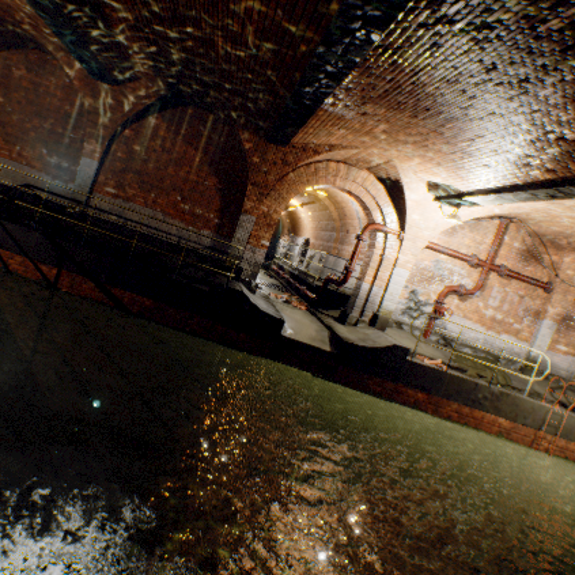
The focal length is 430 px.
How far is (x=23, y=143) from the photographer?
1175 cm

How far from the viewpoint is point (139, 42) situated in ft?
27.2

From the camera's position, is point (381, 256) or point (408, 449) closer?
point (408, 449)

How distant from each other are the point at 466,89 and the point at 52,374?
10.9 metres

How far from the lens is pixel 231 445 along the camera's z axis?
38.6ft

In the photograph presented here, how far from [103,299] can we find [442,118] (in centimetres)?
858

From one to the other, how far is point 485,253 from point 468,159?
582cm

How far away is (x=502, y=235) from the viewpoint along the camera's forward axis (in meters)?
14.5

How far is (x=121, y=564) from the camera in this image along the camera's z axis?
8561 mm

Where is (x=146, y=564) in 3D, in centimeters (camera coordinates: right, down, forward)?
(-288, 549, 883)

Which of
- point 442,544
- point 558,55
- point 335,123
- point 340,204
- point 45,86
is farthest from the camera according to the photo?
point 340,204

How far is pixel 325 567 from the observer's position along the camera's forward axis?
427 inches

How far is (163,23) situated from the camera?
7.24 m

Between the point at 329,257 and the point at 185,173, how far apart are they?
371 inches

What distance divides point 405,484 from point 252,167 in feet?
31.8

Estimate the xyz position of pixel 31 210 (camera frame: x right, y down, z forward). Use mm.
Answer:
(-7449, -2263, 11622)

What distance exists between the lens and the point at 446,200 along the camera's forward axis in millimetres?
12144

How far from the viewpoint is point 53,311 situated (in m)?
10.5

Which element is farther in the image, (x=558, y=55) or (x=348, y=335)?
(x=348, y=335)

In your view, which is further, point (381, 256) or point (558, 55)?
point (381, 256)

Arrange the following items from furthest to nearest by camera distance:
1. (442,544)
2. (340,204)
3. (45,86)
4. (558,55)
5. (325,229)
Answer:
(325,229) → (340,204) → (442,544) → (45,86) → (558,55)

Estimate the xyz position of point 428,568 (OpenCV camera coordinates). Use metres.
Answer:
(3.42, 7.01, 12.16)

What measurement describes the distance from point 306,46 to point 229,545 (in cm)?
1020
